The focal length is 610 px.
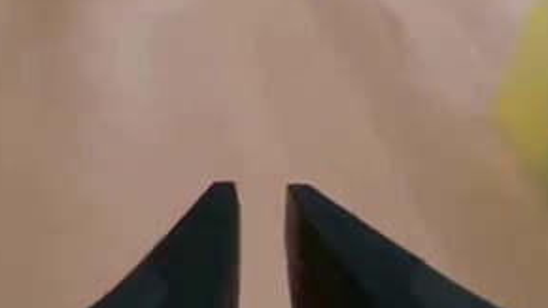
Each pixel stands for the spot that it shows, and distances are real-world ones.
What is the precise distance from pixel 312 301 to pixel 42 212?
16.5 cm

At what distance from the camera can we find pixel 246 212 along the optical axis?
249 mm

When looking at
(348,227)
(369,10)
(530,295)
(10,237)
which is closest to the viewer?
(348,227)

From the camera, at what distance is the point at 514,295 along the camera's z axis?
25.3 centimetres

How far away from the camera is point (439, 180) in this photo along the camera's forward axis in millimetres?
289

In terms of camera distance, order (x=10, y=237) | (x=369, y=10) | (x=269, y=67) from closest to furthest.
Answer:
(x=10, y=237), (x=269, y=67), (x=369, y=10)

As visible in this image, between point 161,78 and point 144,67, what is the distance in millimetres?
11

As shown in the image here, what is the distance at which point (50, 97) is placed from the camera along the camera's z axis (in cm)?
26.6

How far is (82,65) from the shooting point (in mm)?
286

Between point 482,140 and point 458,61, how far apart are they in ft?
0.218

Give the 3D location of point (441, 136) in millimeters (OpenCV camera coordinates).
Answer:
(80, -9, 311)

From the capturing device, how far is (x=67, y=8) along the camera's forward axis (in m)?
0.314

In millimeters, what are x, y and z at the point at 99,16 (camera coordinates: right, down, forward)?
(-93, -73, 315)

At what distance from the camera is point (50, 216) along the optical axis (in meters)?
0.224

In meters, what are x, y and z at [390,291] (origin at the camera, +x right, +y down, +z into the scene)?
(0.013, 0.015, 0.071)

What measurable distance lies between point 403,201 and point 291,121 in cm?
6.2

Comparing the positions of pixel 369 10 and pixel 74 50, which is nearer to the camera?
pixel 74 50

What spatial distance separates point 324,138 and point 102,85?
106 millimetres

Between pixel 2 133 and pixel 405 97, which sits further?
pixel 405 97

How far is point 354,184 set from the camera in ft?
0.903

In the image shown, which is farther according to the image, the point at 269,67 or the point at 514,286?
the point at 269,67

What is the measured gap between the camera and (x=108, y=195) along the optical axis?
0.237m

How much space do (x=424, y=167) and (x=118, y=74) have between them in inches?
5.89
